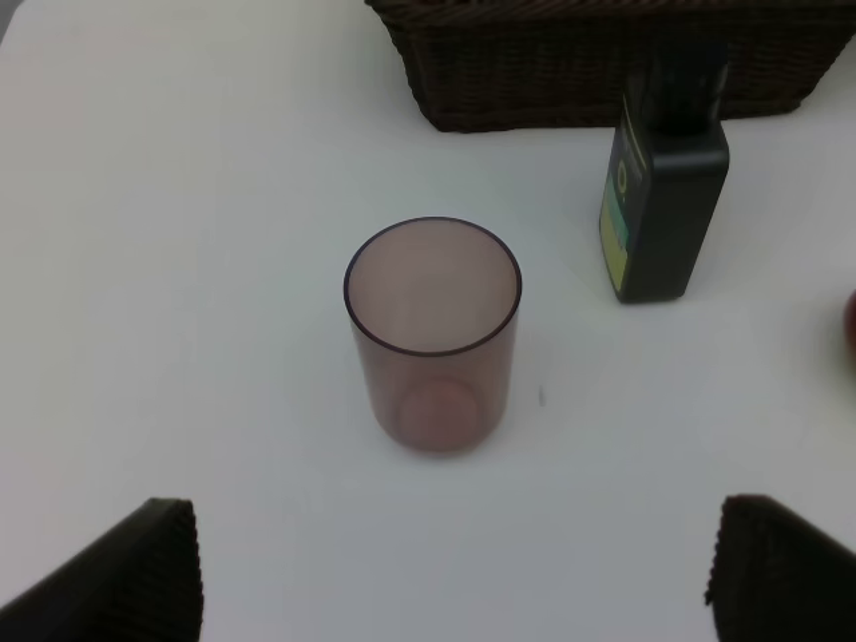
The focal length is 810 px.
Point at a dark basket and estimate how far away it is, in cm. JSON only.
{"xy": [491, 66], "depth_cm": 47.2}
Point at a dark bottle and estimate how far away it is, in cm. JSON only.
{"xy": [670, 147], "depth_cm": 35.7}
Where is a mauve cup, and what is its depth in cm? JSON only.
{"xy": [432, 284], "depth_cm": 36.2}
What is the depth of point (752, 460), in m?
0.391
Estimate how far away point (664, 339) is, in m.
0.430
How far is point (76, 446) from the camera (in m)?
0.383
